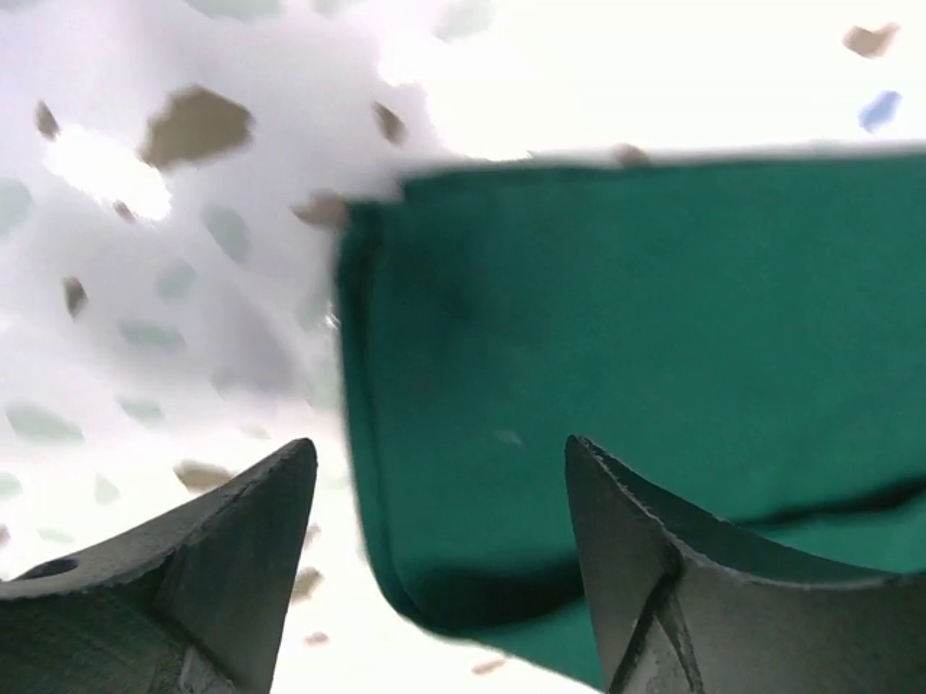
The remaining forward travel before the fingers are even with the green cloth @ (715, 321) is 50 mm.
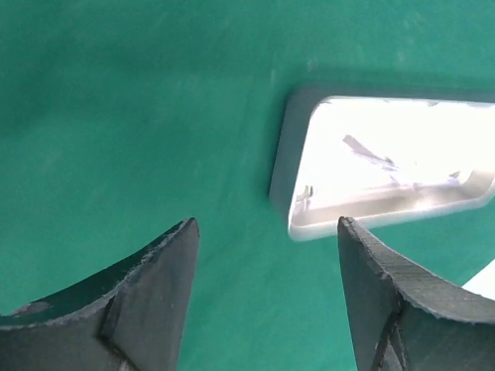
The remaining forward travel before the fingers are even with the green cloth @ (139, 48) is 72 mm.
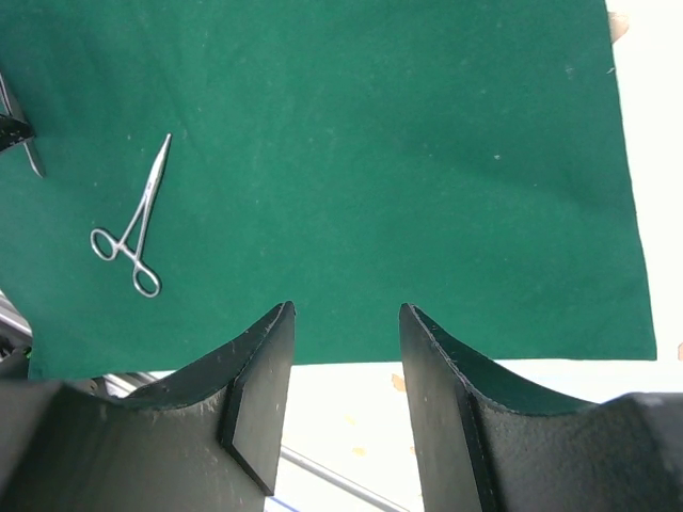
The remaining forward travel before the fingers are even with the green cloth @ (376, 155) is 106 mm.
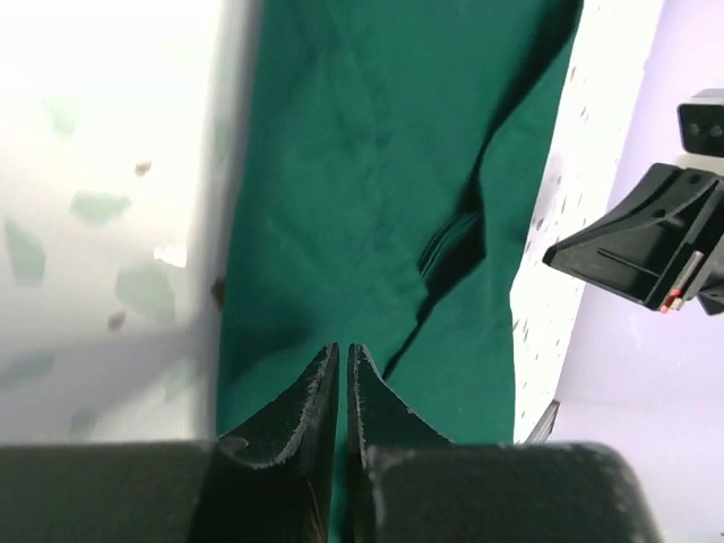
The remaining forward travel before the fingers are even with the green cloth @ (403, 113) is 97 mm.
